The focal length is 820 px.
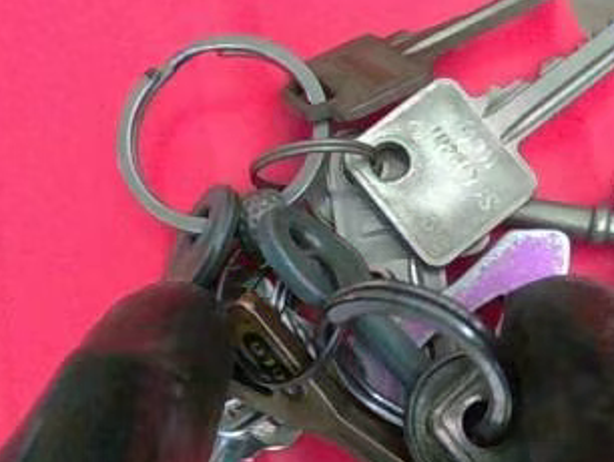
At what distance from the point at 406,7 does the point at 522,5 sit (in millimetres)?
19

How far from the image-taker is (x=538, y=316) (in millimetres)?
90

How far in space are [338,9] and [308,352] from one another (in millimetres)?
62

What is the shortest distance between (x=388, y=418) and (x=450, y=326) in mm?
17

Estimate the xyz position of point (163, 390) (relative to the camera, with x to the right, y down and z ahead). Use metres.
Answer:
(-0.013, 0.014, 0.073)

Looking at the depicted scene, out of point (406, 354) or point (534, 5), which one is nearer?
point (406, 354)

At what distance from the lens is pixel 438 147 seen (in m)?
0.11

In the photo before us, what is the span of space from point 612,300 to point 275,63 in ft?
0.21

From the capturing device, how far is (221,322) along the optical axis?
0.10m

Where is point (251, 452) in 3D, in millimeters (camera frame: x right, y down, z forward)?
(-7, 30, 106)

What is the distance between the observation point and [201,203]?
0.12 meters

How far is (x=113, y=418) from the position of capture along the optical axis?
0.07 meters

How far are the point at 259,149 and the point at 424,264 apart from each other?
38mm

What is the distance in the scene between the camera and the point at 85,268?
4.98 inches

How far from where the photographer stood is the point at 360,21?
5.44 inches

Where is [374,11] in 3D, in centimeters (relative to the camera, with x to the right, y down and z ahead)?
(1.1, -3.6, 13.9)

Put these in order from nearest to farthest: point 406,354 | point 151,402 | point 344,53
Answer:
point 151,402 → point 406,354 → point 344,53

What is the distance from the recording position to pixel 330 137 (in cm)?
12.2

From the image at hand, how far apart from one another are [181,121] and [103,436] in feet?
0.26

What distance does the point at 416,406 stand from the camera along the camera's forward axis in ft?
0.33

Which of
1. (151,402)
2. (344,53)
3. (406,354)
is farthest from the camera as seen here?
(344,53)

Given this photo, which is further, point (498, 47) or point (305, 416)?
point (498, 47)

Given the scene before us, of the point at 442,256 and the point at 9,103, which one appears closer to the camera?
the point at 442,256
